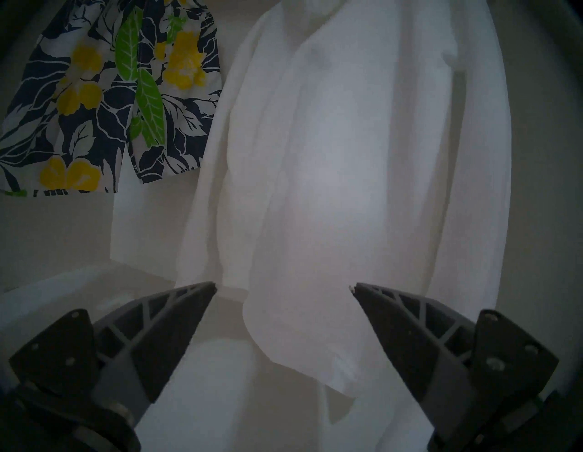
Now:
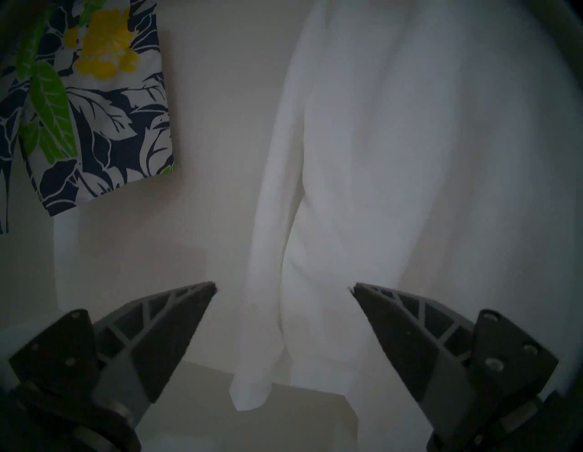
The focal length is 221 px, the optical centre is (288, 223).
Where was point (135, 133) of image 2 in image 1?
[204, 133]
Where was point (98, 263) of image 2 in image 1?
[154, 222]
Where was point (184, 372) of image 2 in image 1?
[217, 303]
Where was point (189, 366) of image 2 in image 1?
[220, 300]
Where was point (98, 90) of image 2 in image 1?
[179, 98]
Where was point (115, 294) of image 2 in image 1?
[167, 245]
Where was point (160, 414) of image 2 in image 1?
[204, 326]
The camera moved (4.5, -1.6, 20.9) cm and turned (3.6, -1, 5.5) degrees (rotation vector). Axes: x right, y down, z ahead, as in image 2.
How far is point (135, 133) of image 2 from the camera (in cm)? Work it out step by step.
Same point in image 1: (204, 133)
Lens distortion: too large to triangulate
Estimated depth ≈ 34.6 cm
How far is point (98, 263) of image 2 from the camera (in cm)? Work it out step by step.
Same point in image 1: (154, 222)
Lens distortion: too large to triangulate
Estimated depth ≈ 46.4 cm
